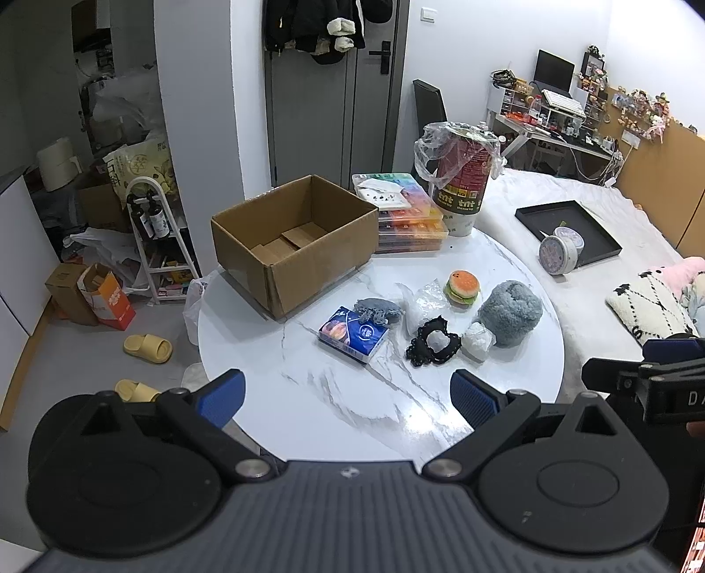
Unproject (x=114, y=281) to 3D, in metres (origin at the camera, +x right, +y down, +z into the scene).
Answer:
(-1.001, -0.055, 1.142)

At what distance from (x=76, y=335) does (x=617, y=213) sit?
9.795 feet

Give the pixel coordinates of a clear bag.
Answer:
(438,150)

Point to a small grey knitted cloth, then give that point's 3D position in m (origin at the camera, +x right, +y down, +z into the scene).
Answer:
(377, 311), at (0.037, 0.022, 0.427)

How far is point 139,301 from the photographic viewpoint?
4.442 ft

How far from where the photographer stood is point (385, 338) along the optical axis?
0.429m

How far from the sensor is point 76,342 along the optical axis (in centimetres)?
115.4

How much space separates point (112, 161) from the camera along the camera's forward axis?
0.896m

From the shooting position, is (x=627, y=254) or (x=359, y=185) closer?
(x=359, y=185)

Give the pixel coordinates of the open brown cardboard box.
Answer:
(295,238)

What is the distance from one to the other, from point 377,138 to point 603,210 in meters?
1.443

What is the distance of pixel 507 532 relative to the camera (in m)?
0.039

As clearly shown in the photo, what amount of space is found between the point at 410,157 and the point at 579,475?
7.254 ft

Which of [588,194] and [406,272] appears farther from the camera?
[588,194]

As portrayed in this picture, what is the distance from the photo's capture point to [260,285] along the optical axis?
0.403m

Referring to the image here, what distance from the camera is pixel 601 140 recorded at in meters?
1.654

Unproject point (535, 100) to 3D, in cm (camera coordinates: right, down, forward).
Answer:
(108.4, -112.7, 143.1)

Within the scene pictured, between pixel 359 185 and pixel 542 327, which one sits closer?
pixel 542 327

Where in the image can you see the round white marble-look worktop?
(353, 397)

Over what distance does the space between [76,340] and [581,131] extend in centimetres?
329.0

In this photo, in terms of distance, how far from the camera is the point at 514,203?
1283mm
